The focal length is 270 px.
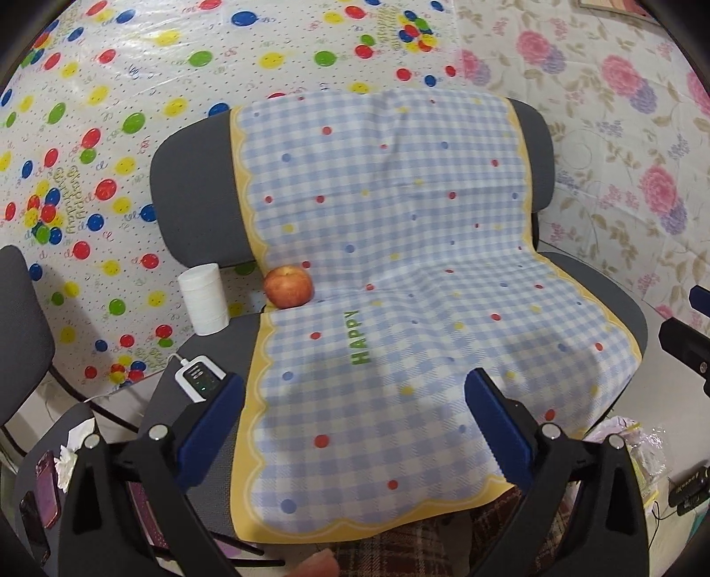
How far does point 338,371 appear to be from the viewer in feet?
1.06

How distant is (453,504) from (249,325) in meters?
0.39

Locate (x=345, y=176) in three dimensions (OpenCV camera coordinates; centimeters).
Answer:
(-1.4, -19.4, 40.0)

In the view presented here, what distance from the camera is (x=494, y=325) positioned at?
0.34 metres

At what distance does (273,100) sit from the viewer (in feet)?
1.18

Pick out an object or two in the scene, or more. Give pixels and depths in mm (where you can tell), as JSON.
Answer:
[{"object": "red apple", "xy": [289, 286], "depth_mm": 432}, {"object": "grey chair", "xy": [195, 186], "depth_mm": 374}, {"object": "blue checked cloth", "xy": [400, 266], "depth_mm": 516}, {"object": "white paper roll", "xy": [204, 298], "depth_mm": 393}, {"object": "cable", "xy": [175, 356]}, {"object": "trash bag", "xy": [635, 448]}]

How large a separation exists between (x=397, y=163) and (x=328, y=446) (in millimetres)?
429

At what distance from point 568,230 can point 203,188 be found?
0.86 meters

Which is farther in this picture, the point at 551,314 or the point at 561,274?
the point at 561,274

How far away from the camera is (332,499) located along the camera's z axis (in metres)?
0.20

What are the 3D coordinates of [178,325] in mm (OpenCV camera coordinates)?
(-436, 62, 578)

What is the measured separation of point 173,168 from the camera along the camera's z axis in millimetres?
356

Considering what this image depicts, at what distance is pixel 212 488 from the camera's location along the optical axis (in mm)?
204

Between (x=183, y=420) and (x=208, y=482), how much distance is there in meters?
0.23

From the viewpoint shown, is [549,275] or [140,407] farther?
[140,407]

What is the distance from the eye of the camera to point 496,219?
1.647 ft

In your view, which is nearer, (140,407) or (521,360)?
(521,360)

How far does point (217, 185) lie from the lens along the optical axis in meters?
0.38
